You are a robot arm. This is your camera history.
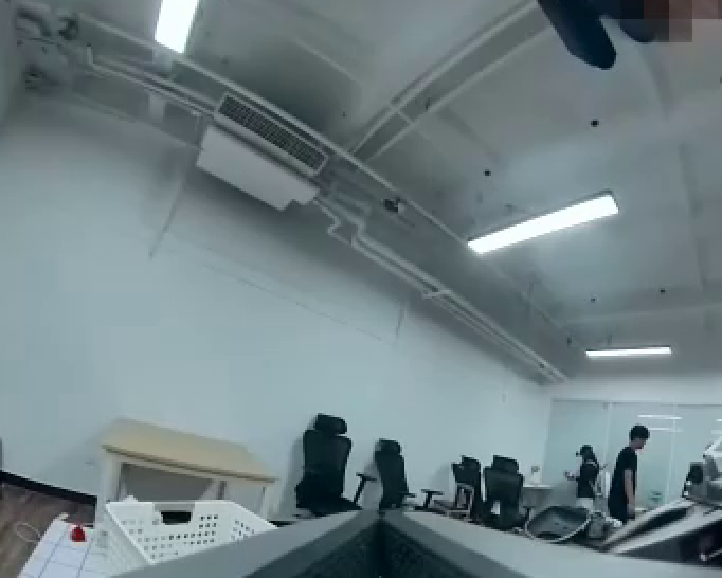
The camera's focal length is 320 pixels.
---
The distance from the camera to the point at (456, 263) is 4.19 m.
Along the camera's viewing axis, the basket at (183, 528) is 0.41 m out.
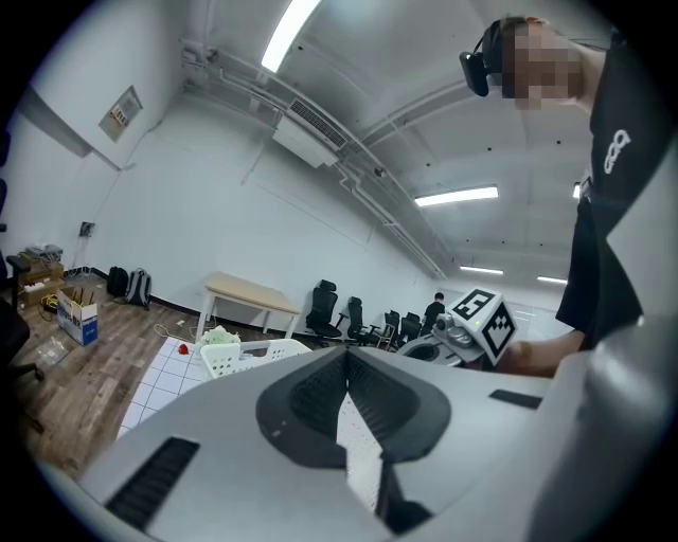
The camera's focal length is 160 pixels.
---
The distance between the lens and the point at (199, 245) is 1.75 m.
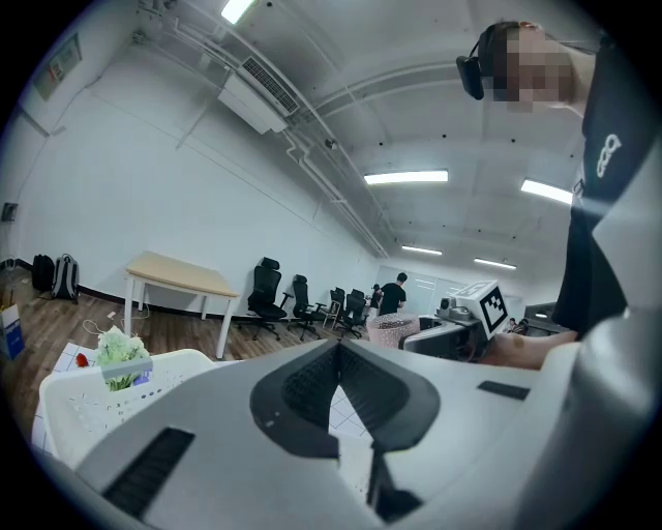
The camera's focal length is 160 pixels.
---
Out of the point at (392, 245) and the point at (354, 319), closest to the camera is the point at (354, 319).
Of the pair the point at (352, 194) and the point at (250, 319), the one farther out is the point at (352, 194).
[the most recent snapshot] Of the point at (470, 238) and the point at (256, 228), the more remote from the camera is the point at (470, 238).
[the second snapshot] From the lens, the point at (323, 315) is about 2.75 m away.
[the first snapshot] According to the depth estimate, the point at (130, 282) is 2.28 m from the camera.
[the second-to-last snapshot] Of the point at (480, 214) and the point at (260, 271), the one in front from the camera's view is the point at (260, 271).
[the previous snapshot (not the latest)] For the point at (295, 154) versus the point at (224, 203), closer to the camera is the point at (224, 203).
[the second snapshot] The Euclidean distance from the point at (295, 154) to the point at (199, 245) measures 2.08 m.
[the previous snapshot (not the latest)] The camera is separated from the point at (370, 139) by 2.14 m.
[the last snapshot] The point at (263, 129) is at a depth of 1.72 m.
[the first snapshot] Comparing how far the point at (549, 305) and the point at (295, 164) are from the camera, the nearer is the point at (295, 164).
